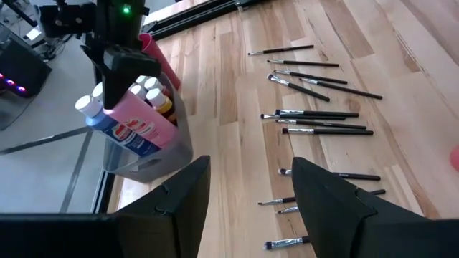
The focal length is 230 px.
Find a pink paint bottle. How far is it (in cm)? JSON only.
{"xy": [133, 113], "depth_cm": 34.3}
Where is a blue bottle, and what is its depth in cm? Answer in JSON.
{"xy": [88, 106], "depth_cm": 34.7}
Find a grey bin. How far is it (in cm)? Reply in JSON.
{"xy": [142, 169], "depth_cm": 39.1}
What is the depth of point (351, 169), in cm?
32.9
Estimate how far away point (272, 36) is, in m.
0.536
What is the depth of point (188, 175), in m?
0.083
